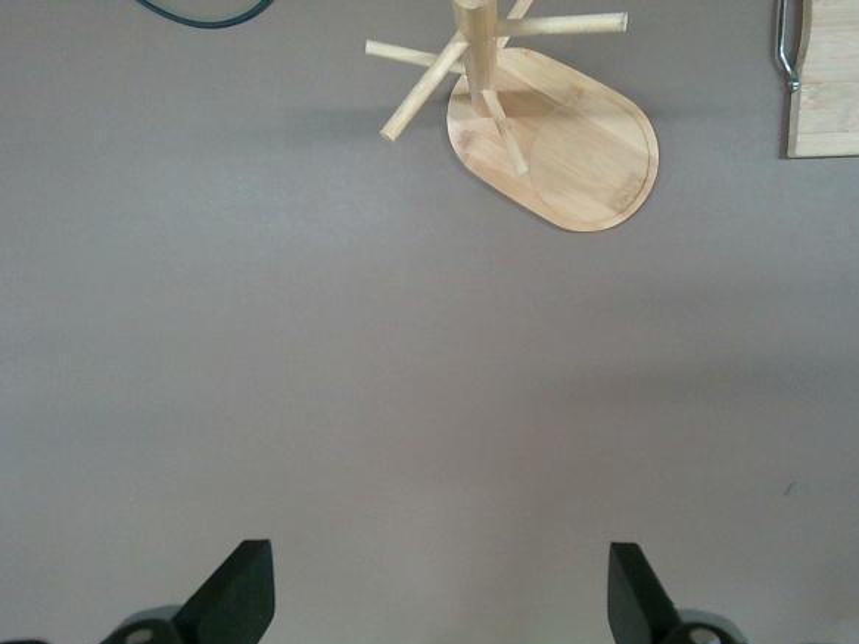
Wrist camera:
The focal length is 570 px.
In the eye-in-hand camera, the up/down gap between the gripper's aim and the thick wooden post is 0.241 m up.
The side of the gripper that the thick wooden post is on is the right.
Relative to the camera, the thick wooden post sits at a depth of 0.373 m.
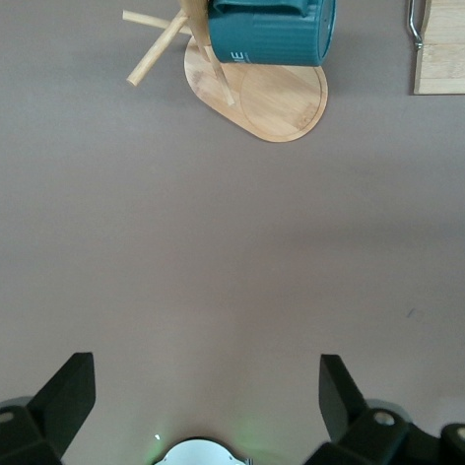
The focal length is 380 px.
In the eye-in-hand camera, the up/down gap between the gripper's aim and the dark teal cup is 0.220 m up.
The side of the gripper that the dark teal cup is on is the right.
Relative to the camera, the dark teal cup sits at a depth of 0.317 m.
